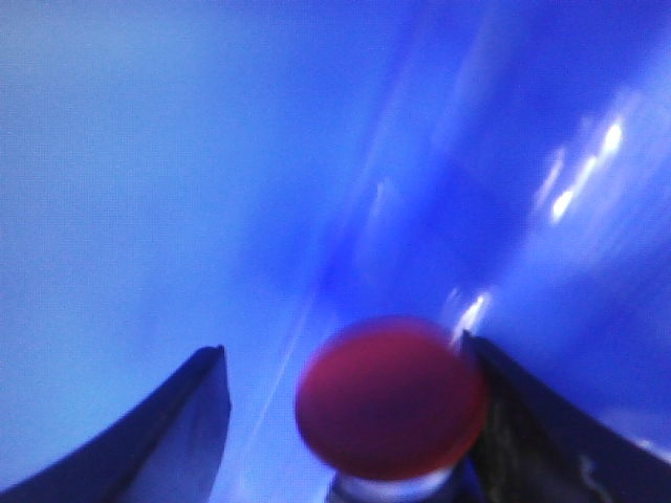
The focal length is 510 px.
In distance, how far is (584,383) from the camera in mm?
105

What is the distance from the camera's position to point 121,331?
0.135 metres

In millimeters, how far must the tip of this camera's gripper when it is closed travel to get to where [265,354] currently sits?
48

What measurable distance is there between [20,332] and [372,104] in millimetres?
100

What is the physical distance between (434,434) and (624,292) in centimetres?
4.4

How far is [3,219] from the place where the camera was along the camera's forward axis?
0.110 meters

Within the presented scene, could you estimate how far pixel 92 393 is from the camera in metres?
0.142

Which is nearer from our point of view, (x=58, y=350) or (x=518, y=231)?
(x=518, y=231)

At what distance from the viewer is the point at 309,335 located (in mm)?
155

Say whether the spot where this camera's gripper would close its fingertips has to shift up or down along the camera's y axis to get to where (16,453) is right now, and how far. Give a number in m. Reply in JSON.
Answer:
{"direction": "down", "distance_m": 0.027}

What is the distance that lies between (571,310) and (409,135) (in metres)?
0.049

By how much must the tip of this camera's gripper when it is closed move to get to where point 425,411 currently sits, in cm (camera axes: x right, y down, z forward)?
(1.6, 0.1, -1.9)

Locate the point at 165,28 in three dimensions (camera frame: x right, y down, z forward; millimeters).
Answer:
(-32, -39, 96)

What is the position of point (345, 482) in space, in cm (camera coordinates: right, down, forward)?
(0.1, 4.9, 10.5)

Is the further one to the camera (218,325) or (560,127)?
(218,325)

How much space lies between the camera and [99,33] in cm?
9.5

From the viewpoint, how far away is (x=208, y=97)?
0.343ft

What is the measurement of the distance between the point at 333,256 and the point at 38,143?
0.072 metres

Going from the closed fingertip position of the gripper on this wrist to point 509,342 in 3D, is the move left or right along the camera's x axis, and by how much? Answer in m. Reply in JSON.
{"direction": "right", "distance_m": 0.037}

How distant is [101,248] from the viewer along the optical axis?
120 millimetres

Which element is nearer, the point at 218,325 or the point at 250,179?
the point at 250,179

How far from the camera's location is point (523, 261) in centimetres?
10.7

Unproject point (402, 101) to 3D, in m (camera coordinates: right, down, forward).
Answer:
(0.013, -0.030, 0.110)

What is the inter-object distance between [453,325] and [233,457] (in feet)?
0.379

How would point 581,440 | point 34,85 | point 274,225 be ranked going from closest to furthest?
point 581,440 → point 34,85 → point 274,225

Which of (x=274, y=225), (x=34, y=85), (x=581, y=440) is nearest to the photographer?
(x=581, y=440)

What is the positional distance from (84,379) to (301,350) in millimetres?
60
